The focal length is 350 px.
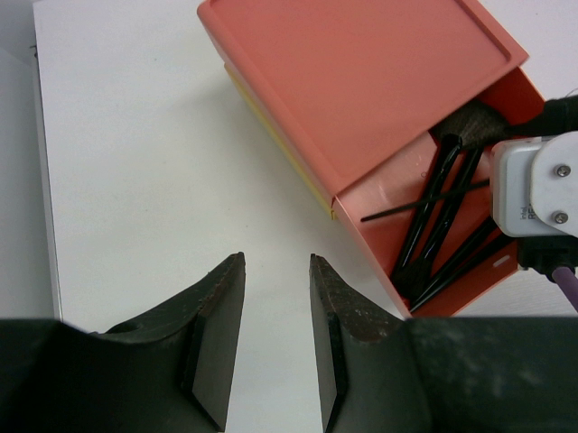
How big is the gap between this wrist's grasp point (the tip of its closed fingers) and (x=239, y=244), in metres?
0.28

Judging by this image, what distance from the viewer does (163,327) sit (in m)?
0.07

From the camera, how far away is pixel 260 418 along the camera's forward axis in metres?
0.38

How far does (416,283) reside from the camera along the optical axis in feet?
1.02

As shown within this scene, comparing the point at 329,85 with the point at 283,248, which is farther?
the point at 283,248

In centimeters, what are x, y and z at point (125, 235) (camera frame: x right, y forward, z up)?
(-20.8, 43.9, -2.3)

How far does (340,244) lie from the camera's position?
40.6 cm

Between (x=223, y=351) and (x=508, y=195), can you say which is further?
(x=508, y=195)

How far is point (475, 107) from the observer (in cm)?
31.6

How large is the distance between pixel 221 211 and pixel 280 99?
18.6cm

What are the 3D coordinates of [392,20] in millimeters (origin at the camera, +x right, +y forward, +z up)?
(82, 287, 161)

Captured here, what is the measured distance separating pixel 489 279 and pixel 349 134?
156mm

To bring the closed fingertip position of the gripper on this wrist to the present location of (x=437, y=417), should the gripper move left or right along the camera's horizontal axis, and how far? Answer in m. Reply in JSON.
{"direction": "right", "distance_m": 0.020}

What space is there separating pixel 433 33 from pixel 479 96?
0.277 feet

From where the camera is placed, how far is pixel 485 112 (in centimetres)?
31.4

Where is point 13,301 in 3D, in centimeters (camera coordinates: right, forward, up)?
(-36.6, 46.0, -11.1)

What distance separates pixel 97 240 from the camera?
17.38 inches

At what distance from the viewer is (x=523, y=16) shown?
42.6cm

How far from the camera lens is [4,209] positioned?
0.48 metres

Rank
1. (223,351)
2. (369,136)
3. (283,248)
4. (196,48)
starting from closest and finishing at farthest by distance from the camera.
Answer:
(223,351) → (369,136) → (283,248) → (196,48)

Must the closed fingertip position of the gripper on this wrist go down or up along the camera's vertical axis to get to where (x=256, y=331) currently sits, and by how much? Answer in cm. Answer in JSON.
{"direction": "down", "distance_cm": 11.1}

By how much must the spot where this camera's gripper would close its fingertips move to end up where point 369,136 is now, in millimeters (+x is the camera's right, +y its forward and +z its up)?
(66, 123, 80)

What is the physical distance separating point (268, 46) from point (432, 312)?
0.26 metres

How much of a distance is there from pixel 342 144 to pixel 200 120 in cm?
24.9

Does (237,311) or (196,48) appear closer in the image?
(237,311)

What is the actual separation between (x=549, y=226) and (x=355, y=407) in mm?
130

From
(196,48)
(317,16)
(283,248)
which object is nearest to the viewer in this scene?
(317,16)
